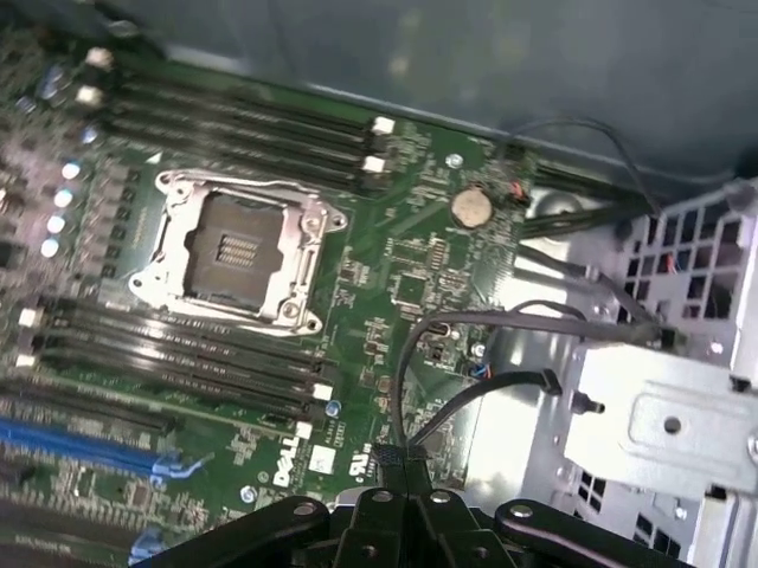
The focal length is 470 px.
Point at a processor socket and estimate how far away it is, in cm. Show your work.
Pixel: (238, 243)
Edge pixels: (160, 230), (317, 267)
Apparent span = sqrt((317 - 160)^2 + (267 - 230)^2) = 161 px
Real span: about 8.4 cm
Depth = focal length * real span / apparent span = 470 * 8.4 / 161 = 24.5 cm
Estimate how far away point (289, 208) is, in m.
0.242
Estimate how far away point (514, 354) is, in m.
0.258
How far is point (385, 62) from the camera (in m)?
0.204
